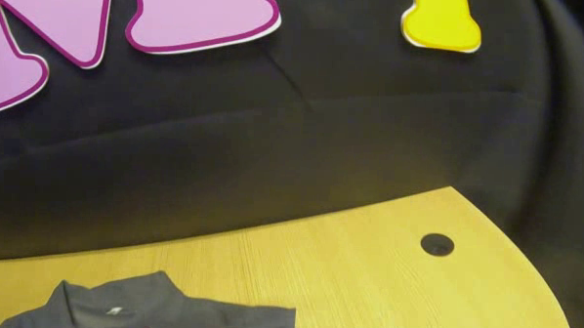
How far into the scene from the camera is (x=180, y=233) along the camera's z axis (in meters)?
0.46

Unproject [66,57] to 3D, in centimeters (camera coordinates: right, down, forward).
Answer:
(-20.6, -13.2, 23.6)

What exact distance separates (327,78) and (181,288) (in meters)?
0.36

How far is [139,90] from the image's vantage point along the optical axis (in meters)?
0.29

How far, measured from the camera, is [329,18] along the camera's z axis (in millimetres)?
306

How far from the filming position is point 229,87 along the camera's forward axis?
0.32 metres

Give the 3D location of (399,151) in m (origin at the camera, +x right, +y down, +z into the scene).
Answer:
(0.171, -0.025, 0.470)

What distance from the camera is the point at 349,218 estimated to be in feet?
1.68

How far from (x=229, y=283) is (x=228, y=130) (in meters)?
0.23

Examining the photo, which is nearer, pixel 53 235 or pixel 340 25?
pixel 340 25

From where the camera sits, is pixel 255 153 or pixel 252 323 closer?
pixel 252 323

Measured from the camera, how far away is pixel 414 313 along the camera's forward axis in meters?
0.32

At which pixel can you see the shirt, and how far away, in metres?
(122, 315), 0.305 metres

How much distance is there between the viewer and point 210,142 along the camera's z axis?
35.8 centimetres

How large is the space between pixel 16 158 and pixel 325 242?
1.479 feet

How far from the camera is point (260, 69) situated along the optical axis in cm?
32.0

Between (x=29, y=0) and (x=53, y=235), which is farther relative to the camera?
(x=53, y=235)

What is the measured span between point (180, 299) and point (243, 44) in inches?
13.51
